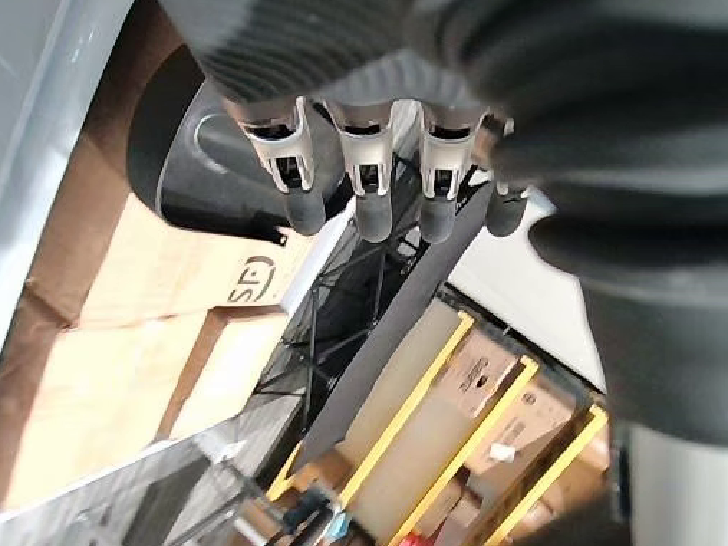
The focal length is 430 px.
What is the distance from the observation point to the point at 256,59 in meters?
0.09

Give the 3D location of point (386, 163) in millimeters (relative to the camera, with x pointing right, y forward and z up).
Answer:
(9, 156, 38)

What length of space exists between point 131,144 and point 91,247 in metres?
0.09

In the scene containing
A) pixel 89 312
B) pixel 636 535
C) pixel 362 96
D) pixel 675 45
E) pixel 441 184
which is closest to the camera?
pixel 675 45

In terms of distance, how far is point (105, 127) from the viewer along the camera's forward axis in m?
0.33

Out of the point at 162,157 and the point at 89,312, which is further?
the point at 89,312

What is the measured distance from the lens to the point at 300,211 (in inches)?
6.63

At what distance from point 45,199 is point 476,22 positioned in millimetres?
343

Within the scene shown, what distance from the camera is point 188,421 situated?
1.923ft

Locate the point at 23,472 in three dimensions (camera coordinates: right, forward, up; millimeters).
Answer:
(-309, 413, -182)

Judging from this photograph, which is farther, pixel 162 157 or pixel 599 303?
pixel 162 157

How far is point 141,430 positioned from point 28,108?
359 mm

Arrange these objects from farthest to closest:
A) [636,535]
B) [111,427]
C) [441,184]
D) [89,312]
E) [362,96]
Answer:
1. [111,427]
2. [89,312]
3. [441,184]
4. [362,96]
5. [636,535]

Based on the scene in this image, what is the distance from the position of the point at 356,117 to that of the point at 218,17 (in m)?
0.05

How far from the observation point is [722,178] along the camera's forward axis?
4.3cm

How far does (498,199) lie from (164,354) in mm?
439

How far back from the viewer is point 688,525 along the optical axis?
0.06 metres

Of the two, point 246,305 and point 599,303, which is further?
point 246,305

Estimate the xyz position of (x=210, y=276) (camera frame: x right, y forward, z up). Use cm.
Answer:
(-15.7, 46.9, -0.5)

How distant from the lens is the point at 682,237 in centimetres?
4.8

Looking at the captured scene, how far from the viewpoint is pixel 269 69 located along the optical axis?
9.0 cm

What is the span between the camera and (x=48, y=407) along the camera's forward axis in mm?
403

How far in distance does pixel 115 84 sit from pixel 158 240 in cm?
11.9
